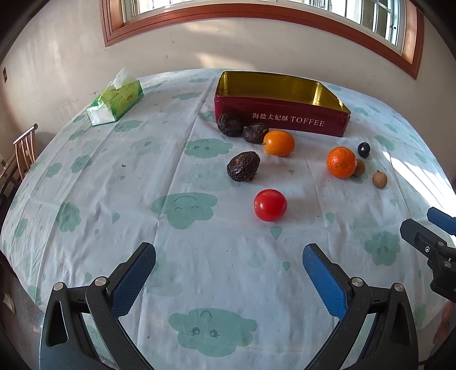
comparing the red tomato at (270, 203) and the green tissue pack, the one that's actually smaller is the red tomato.
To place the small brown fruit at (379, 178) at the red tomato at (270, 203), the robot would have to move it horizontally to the left in the image.
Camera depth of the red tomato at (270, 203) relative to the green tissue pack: closer.
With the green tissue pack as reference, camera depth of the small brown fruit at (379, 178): closer.
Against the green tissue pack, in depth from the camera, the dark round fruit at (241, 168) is closer.
